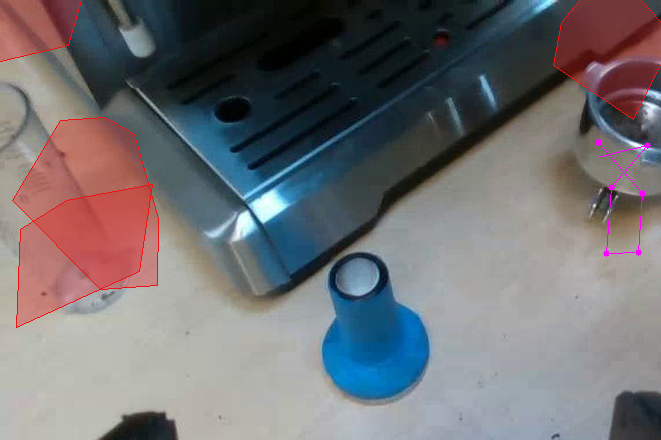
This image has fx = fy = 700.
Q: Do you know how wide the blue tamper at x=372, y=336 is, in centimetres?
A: 4.5
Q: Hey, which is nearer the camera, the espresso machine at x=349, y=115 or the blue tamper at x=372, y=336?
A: blue tamper
